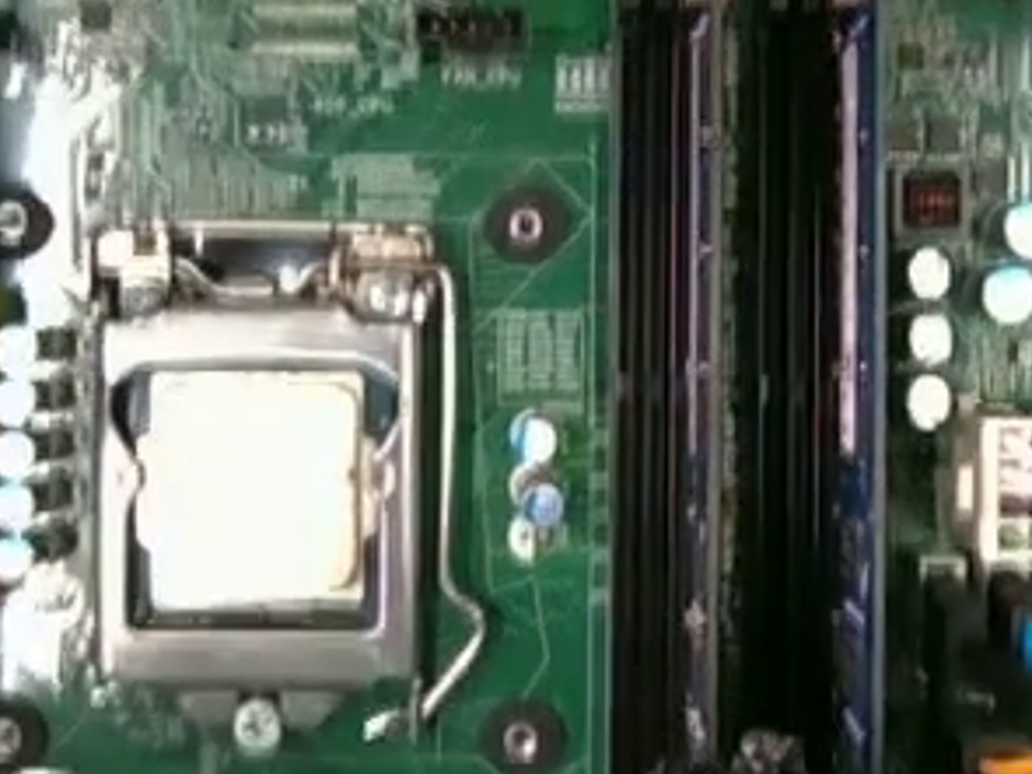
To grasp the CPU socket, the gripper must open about 5 centimeters.
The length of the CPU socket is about 7 centimeters.
